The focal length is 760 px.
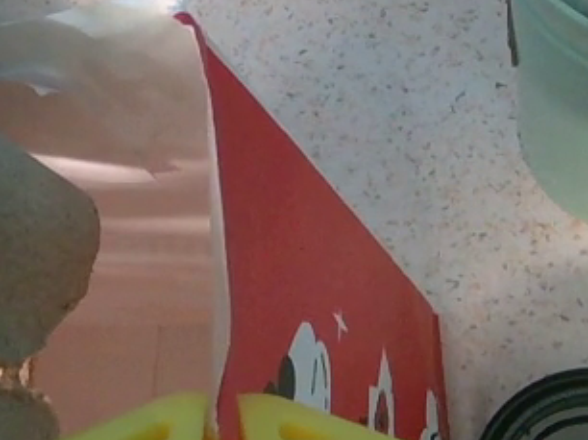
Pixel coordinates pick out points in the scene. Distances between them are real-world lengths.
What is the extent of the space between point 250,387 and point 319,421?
31mm

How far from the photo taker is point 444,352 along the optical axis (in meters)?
0.338

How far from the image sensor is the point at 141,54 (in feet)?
0.376

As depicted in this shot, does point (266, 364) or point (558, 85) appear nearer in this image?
point (266, 364)

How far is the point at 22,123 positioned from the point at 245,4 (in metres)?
0.303

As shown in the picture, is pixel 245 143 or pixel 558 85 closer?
pixel 245 143

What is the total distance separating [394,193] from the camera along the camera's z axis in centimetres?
36.4

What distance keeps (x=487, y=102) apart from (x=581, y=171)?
83mm

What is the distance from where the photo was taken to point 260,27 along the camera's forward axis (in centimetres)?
41.2

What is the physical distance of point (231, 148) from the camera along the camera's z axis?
0.385 ft

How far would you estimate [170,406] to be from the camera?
0.086 metres

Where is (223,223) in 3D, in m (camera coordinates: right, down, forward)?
(-0.011, 0.000, 0.113)

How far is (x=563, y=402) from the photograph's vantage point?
0.269m

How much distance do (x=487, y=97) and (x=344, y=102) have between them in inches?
2.70

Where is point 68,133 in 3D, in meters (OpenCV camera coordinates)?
(-0.043, -0.017, 0.140)

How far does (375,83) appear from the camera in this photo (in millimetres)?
383

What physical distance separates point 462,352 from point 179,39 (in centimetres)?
25.5

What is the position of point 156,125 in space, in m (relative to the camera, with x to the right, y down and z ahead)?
(-0.025, -0.017, 0.136)

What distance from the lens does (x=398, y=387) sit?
8.96 inches
